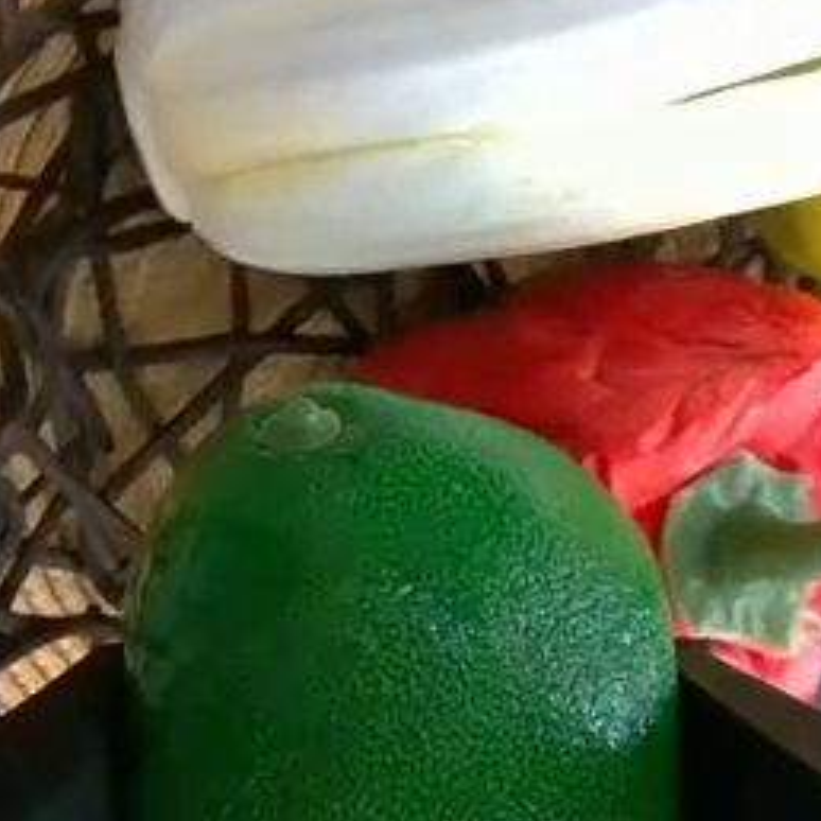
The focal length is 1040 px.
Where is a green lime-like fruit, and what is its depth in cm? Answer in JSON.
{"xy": [408, 806], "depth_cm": 8.3}
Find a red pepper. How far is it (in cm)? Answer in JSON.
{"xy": [692, 373], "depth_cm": 14.1}
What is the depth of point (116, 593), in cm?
19.9
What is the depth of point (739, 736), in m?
0.089
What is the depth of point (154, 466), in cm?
19.6
